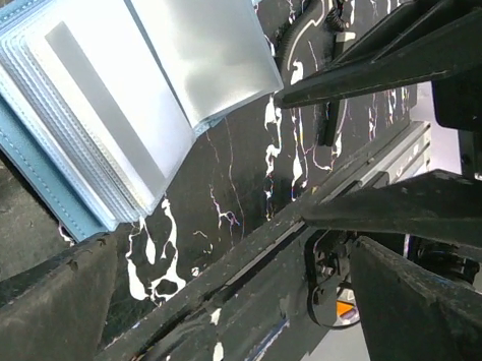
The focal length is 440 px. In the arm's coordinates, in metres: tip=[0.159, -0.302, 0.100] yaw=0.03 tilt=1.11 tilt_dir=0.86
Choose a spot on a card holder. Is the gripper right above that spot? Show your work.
Card holder: at (68, 98)
Going straight down, the gripper lands at: (91, 217)
Offset right in the image ≈ -0.016 m
Offset up in the image ≈ 0.051 m
Image right, in the arm's axes = (cos(yaw), sin(yaw)) = (cos(0.03), sin(0.03)) = (1.000, 0.030)
Image up, in the arm's axes = (-sin(yaw), cos(yaw)) = (-0.030, 1.000)
Move = offset right × image right + offset up × image up = -0.016 × (1.000, 0.030) + 0.051 × (-0.030, 1.000) = (-0.018, 0.051) m
Target = tip + move = (0.159, -0.302) + (-0.018, 0.051) = (0.141, -0.251) m
Length of the move = √((-0.018)² + 0.051²) = 0.054 m
Lined up (within 0.02 m)? 0.054 ≥ 0.02, so no
